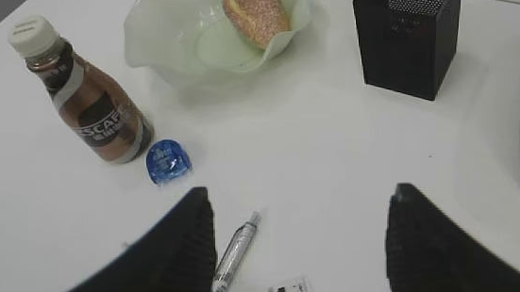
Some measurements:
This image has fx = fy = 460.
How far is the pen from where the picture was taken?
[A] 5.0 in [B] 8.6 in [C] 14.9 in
C

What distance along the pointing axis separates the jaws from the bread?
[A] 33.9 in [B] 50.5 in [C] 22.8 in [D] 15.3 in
D

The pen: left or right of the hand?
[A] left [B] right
A

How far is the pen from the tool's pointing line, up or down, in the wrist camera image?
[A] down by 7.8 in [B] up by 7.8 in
A

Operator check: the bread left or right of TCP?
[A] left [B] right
A

